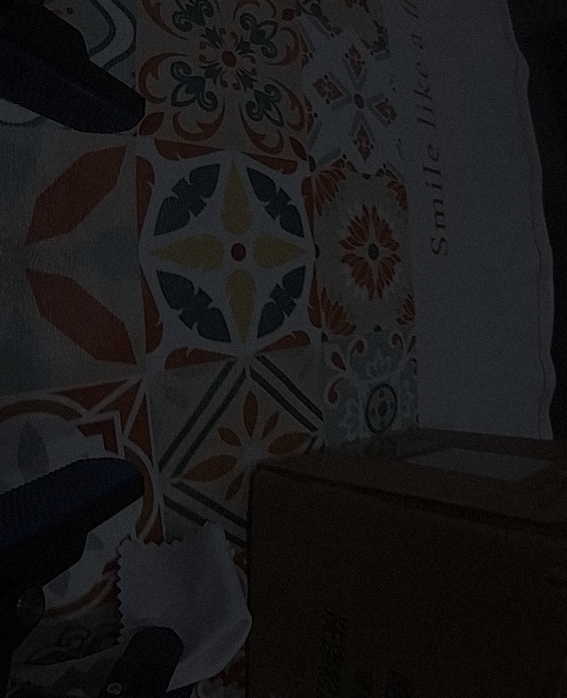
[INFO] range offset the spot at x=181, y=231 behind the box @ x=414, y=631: 3.9cm.
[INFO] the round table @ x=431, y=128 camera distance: 34.4cm.
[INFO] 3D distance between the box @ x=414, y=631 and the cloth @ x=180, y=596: 8.4cm.
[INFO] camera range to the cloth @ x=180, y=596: 17.9cm.
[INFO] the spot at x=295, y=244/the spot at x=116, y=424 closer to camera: The spot at x=116, y=424.
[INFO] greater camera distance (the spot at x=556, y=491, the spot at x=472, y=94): The spot at x=472, y=94.
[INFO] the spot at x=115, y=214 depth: 18.4cm.
